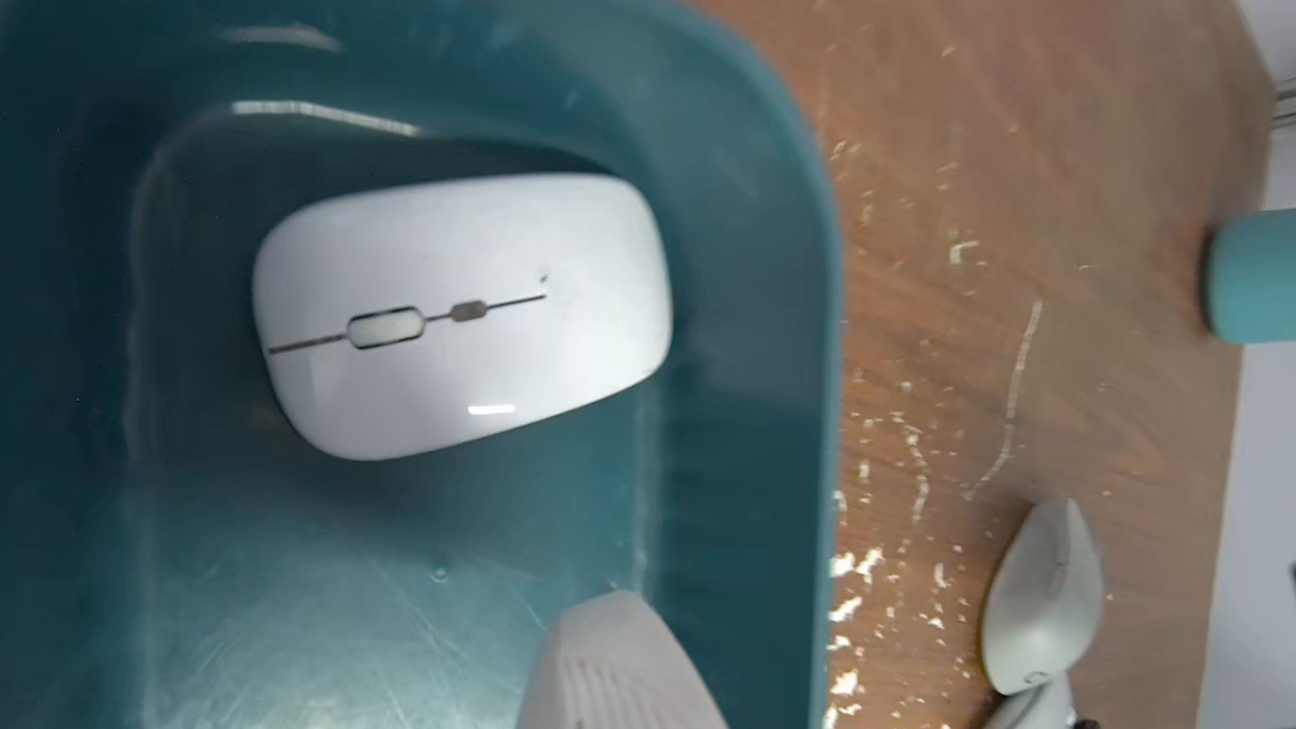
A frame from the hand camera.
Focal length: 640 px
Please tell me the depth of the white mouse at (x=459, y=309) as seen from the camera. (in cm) 14.1 centimeters or so.
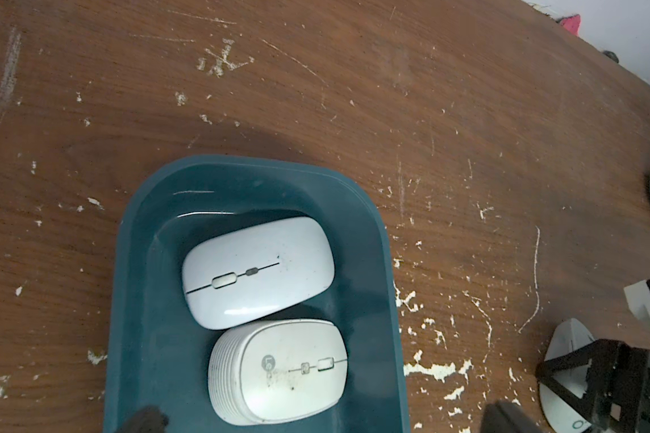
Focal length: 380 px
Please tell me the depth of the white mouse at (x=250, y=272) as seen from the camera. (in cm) 24.8 centimeters or so.
